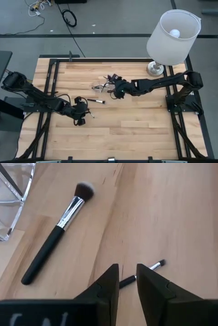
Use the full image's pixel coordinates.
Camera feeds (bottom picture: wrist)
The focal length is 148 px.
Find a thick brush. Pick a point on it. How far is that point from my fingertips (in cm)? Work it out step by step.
Where the fingertips would meet: pixel (128, 271), depth ≈ 11.0 cm
Thick brush: pixel (56, 232), depth ≈ 16.2 cm
Forward = object depth - fingertip depth = 16.2 - 11.0 = 5.2 cm
Right of the fingertips ≈ -7.4 cm
Down from the fingertips ≈ -3.4 cm
Straight-line distance = √(forward² + right² + down²) = √(5.2² + (-7.4)² + (-3.4)²) = 9.7 cm
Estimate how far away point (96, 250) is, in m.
0.16
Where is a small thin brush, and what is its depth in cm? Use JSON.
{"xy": [156, 266], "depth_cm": 15.3}
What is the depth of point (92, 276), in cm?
15.0
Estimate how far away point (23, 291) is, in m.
0.14
